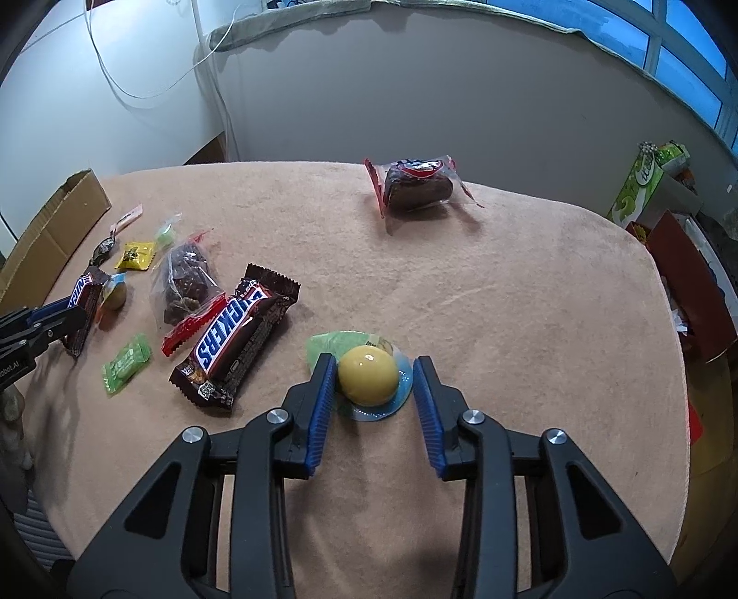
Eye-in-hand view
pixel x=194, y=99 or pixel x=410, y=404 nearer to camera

pixel x=410, y=404

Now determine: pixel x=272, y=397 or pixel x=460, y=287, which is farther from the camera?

pixel x=460, y=287

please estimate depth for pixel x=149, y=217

21.6 cm

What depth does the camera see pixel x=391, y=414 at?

11.8 cm

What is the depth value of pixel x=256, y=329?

13.0 cm

